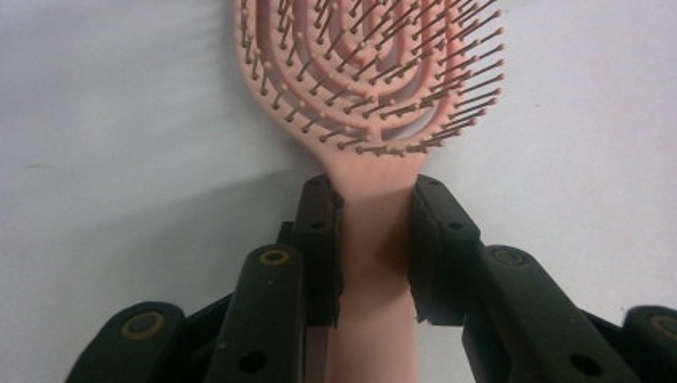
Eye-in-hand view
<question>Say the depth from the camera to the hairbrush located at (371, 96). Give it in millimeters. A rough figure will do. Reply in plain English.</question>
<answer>I'd say 84 millimetres.</answer>
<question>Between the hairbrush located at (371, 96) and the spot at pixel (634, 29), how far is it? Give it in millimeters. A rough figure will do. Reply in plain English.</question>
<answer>Roughly 132 millimetres in a straight line.</answer>
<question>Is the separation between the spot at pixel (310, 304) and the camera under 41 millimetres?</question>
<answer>No.</answer>
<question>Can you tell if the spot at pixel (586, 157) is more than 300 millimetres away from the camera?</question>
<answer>No.</answer>
